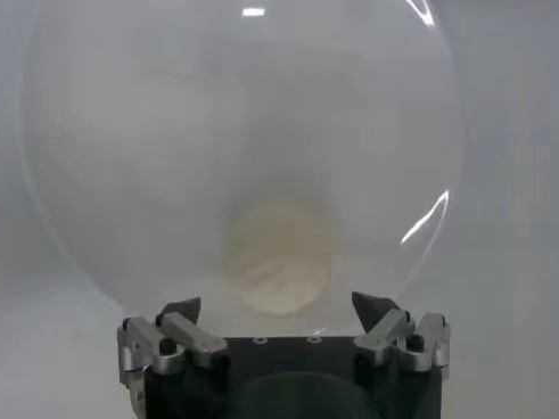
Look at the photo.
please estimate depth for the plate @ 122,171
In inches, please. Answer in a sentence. I'd say 9.7 inches.
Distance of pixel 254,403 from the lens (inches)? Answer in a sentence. That's 4.9 inches.
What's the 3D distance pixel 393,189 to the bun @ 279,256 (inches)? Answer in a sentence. It comes to 4.2 inches.
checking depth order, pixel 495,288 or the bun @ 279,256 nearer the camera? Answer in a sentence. That would be the bun @ 279,256.
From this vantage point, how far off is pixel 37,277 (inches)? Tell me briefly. Roughly 9.3 inches from the viewpoint.
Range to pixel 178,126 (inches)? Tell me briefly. Maybe 10.1 inches.
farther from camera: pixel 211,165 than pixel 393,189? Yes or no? no
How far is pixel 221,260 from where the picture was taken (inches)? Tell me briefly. Close to 10.7 inches.
